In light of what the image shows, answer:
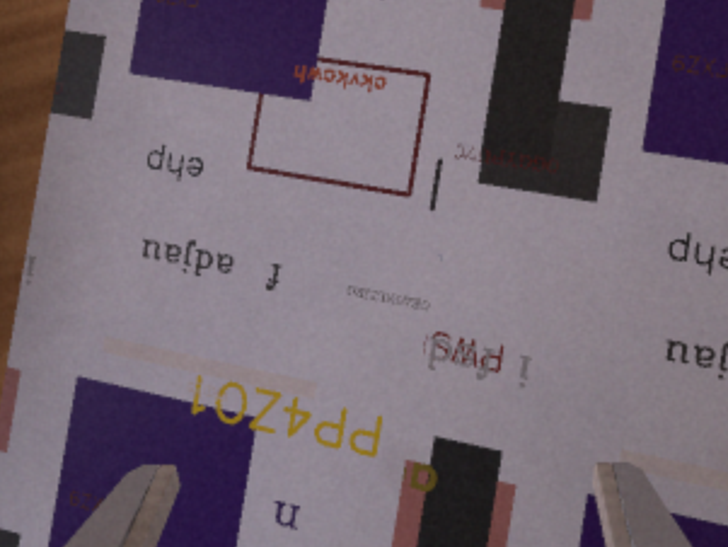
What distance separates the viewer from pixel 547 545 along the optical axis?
13.6 centimetres

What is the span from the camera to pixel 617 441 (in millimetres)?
131

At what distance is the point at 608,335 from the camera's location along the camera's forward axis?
0.13m

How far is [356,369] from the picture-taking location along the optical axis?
0.466ft

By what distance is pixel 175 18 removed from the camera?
14.5 centimetres

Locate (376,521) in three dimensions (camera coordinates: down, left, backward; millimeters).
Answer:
(43, -3, -144)

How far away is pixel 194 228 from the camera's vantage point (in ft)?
0.49

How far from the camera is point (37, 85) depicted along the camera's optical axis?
15.5 cm

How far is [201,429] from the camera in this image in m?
0.15

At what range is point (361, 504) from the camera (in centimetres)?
14.4
